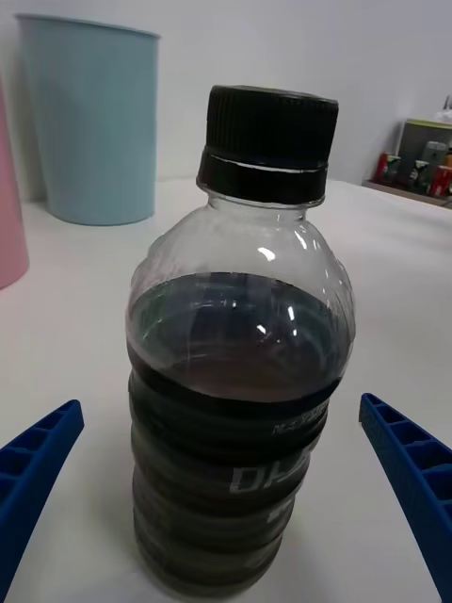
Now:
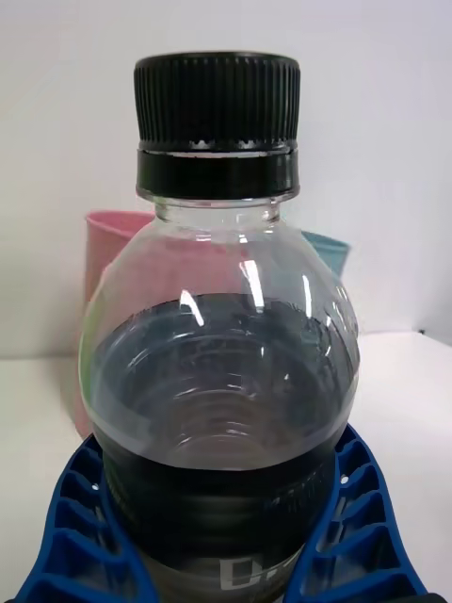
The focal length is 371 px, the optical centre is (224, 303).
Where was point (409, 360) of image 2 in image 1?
hidden
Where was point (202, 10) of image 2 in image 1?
out of view
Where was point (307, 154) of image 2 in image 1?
out of view
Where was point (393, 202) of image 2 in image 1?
out of view
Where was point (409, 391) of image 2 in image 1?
hidden
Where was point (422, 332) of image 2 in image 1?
hidden
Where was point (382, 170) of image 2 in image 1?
out of view
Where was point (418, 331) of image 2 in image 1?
hidden
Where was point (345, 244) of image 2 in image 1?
[154, 34]
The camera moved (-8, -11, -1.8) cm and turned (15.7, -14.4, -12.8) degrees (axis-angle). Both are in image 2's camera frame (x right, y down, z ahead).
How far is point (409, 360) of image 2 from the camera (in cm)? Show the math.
Match in image 1: hidden, so can't triangulate
Depth by eye: about 77.1 cm
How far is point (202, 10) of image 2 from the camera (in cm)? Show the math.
Match in image 1: out of view, so can't triangulate
Depth by eye: about 44.6 cm
